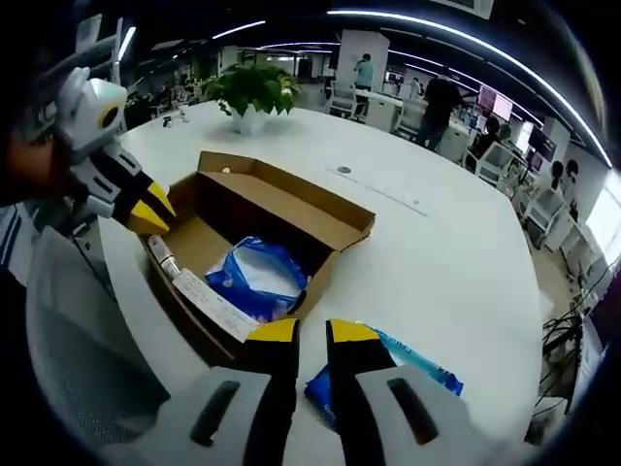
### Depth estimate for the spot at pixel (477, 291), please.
28.5 centimeters

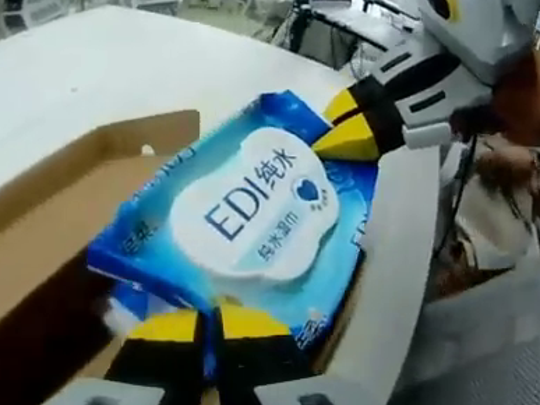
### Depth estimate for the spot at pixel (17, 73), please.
40.8 centimeters

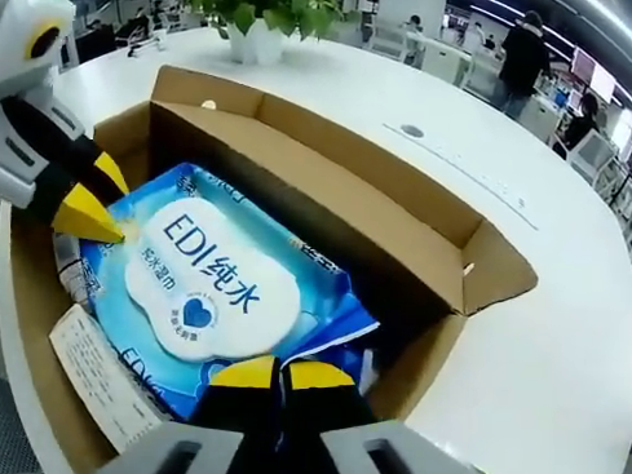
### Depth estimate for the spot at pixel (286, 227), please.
15.6 centimeters

